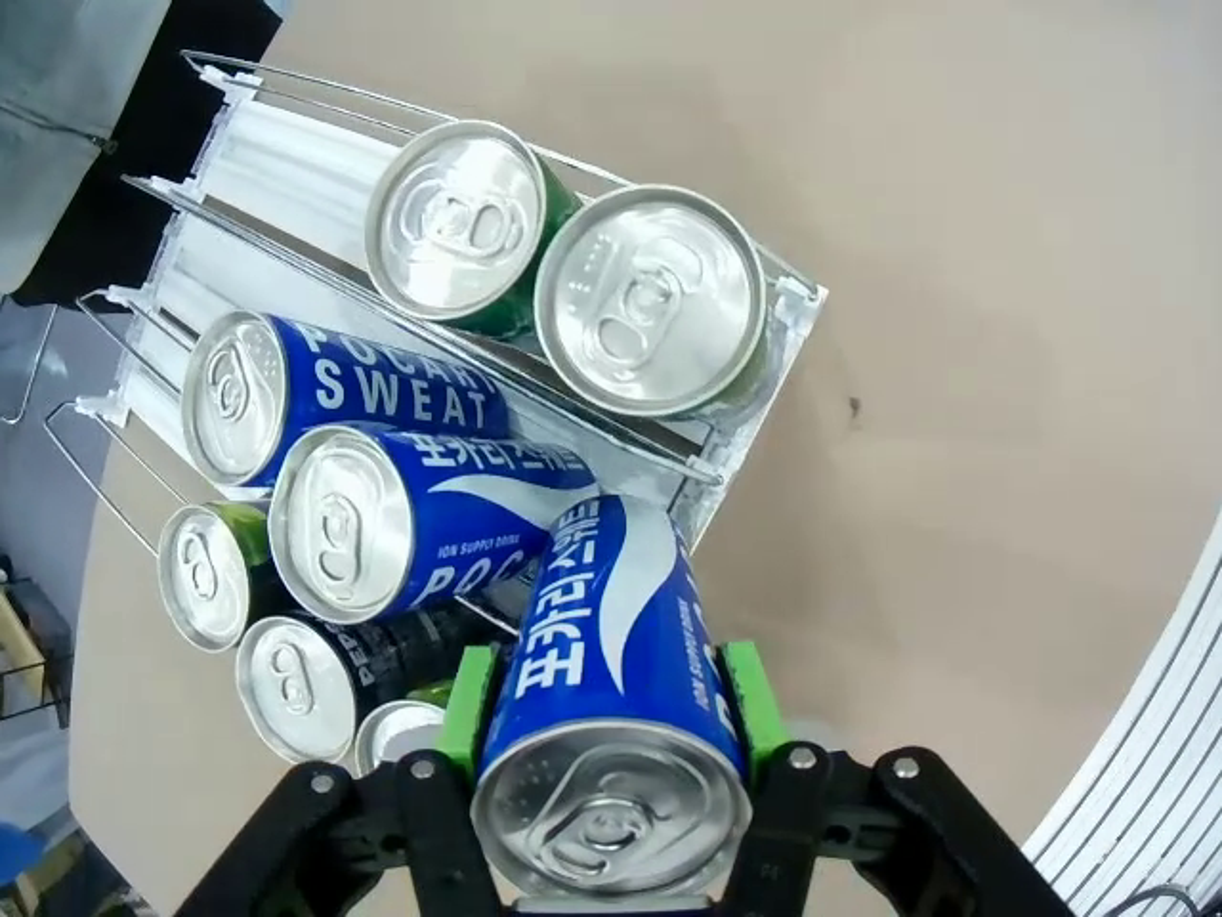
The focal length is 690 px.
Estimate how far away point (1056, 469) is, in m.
0.25
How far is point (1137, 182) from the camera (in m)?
0.23
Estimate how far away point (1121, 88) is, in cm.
22.9
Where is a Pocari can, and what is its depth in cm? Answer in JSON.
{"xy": [613, 763], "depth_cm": 10.4}
